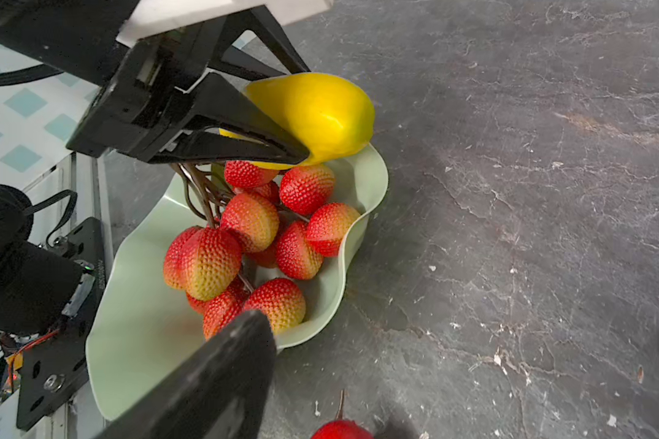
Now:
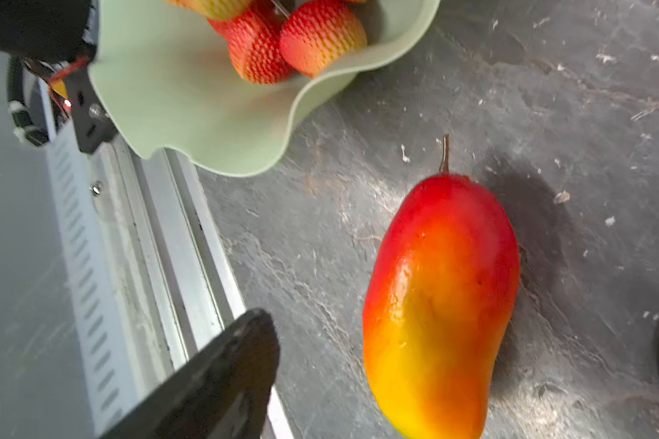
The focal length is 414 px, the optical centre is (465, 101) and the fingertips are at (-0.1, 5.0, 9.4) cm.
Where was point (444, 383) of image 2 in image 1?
out of view
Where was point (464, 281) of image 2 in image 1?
out of view
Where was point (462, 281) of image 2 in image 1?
out of view
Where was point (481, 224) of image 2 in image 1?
out of view
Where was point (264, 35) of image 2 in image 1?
[233, 308]
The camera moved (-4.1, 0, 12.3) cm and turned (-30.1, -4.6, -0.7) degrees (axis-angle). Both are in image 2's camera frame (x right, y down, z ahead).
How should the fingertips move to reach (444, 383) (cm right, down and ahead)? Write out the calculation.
Same point in image 1: out of view, so can't triangulate
Depth by eye ≈ 12.8 cm
Right of the camera ≈ -0.7 cm
Down from the camera ≈ 8.2 cm
From the fingertips = (right, down, depth) − fingertips = (-0.7, 8.2, 12.8) − (-0.1, 5.0, 9.4) = (-0.6, 3.2, 3.4) cm
Between the fingers? no
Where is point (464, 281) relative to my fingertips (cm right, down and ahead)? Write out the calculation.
Same point in image 1: out of view, so can't triangulate
Depth by eye ≈ 12.9 cm
Right of the camera ≈ 0.0 cm
Down from the camera ≈ 5.3 cm
From the fingertips = (right, down, depth) − fingertips = (0.0, 5.3, 12.9) − (-0.1, 5.0, 9.4) = (0.1, 0.3, 3.5) cm
Between the fingers? no
